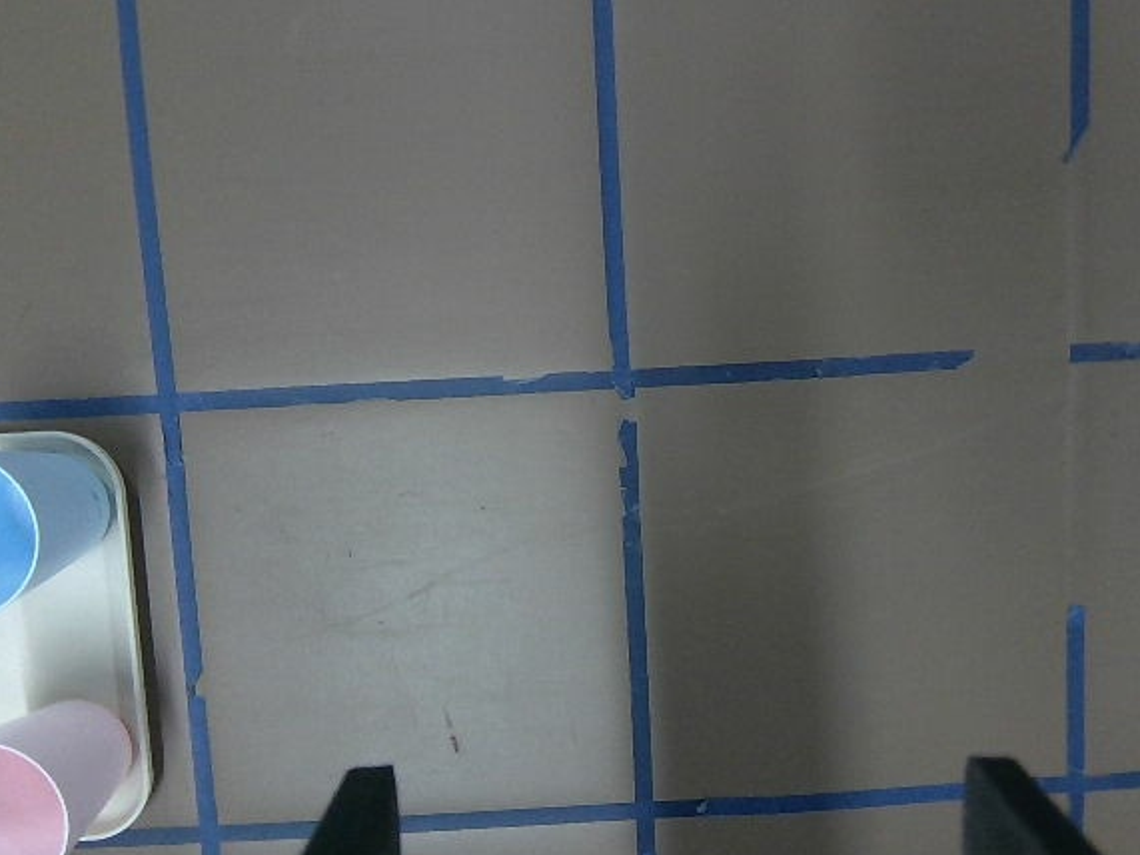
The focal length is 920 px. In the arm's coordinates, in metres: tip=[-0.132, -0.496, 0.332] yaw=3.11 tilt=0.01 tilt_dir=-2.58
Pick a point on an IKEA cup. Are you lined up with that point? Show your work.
IKEA cup: at (42, 774)
Where the gripper would land: (621, 494)
Gap right in the image ≈ -0.293 m
Gap up in the image ≈ -0.130 m
Image right, in the arm's axes = (cos(yaw), sin(yaw)) = (cos(3.11), sin(3.11)) = (-1.000, 0.032)
Image up, in the arm's axes = (-sin(yaw), cos(yaw)) = (-0.032, -1.000)
Move = gap right × image right + gap up × image up = -0.293 × (-1.000, 0.032) + (-0.130) × (-0.032, -1.000) = (0.297, 0.121) m
Target = tip + move = (-0.132, -0.496) + (0.297, 0.121) = (0.165, -0.375) m
Length of the move = √(0.297² + 0.121²) = 0.321 m
Lined up (within 0.02 m)? 0.321 ≥ 0.02, so no
